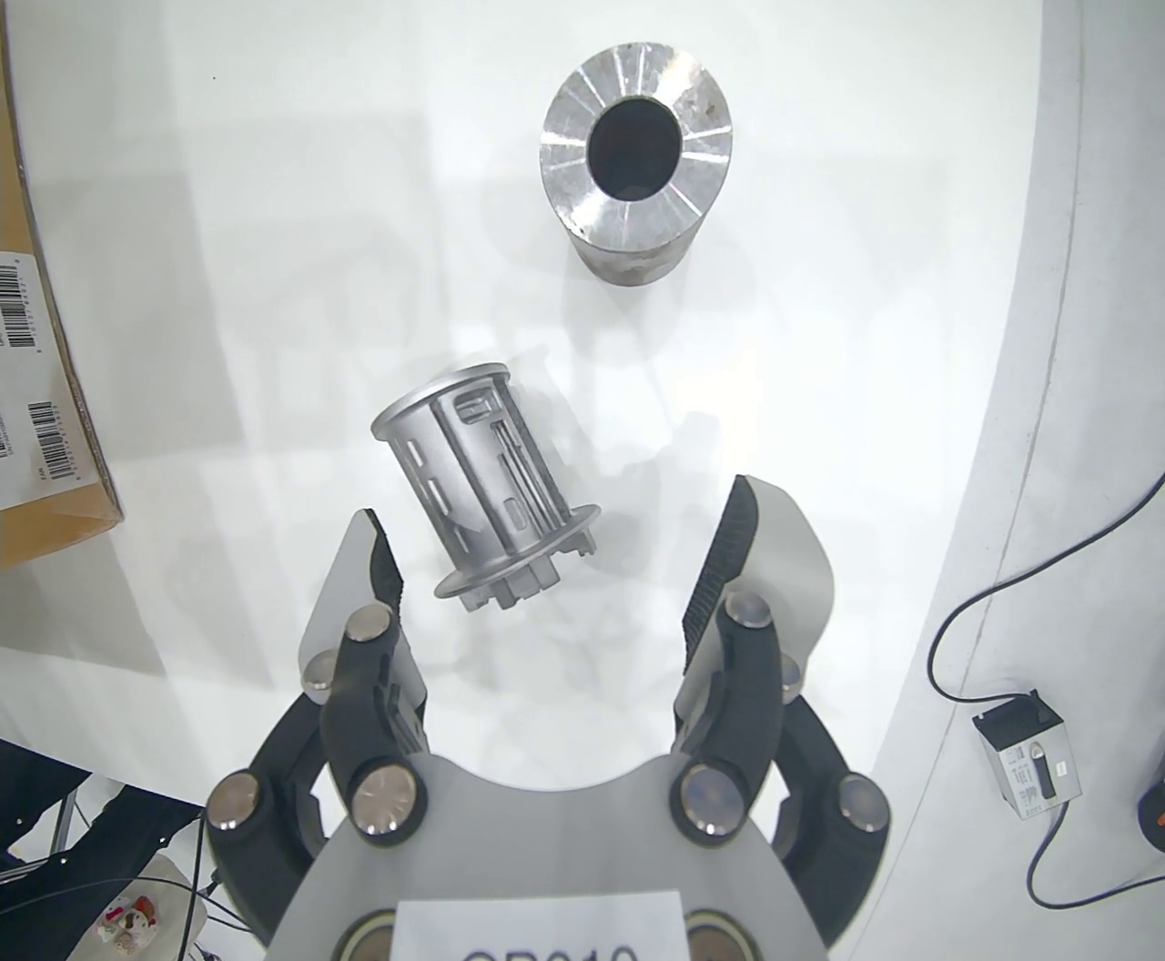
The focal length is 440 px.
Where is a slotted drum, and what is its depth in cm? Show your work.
Location: (488, 473)
Endpoints: (433, 382), (537, 591)
Span in the image = sqrt((537 - 433)**2 + (591 - 382)**2) = 233 px
Real span ~ 6.5 cm
Depth = focal length * real span / span in the image = 440 * 6.5 / 233 = 12.3 cm
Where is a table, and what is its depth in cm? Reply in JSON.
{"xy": [271, 227], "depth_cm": 14.8}
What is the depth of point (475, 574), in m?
0.125
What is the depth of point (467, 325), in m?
0.150
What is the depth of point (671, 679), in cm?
18.3
